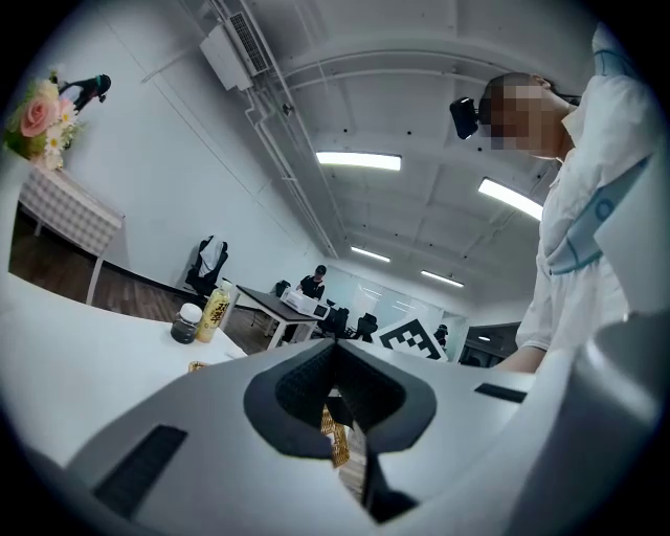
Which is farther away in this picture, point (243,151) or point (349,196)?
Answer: point (349,196)
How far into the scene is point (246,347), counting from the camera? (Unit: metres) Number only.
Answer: 1.8
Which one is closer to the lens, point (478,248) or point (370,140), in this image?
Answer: point (370,140)
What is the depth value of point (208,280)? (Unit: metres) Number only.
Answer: 2.1
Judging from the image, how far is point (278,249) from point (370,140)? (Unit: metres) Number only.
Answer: 2.9
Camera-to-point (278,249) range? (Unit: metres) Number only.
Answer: 3.6
